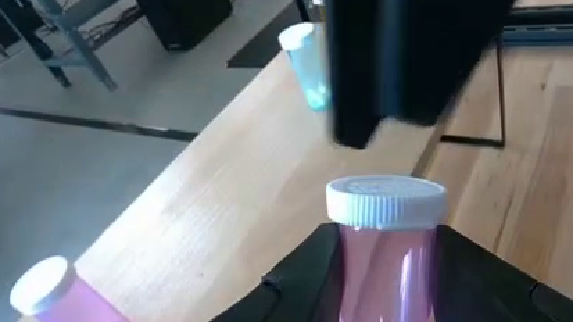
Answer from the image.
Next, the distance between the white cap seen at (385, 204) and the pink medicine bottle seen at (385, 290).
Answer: 2.1 centimetres
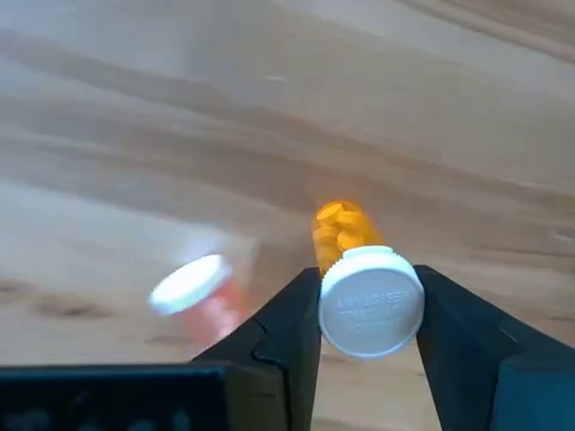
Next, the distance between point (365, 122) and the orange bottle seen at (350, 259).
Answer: 7.6 centimetres
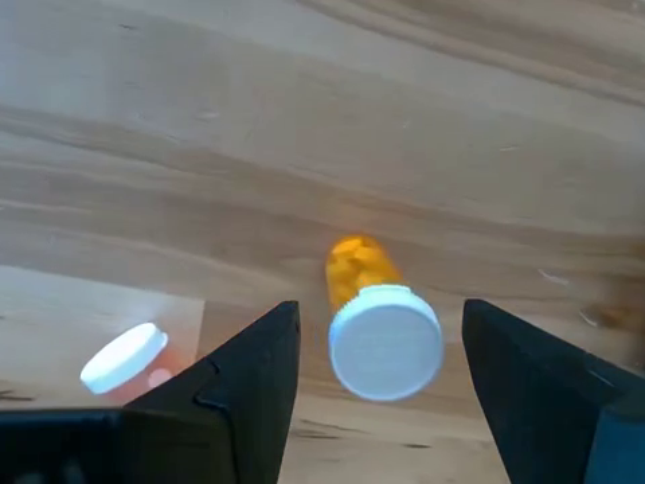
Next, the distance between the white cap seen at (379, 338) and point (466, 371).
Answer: 9.8 centimetres
